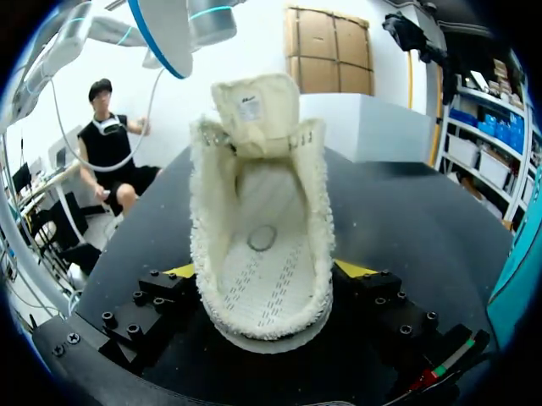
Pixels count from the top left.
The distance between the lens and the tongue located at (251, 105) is 13.1 cm.
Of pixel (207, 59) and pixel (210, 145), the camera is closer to pixel (210, 145).
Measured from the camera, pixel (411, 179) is 26.5 cm away.
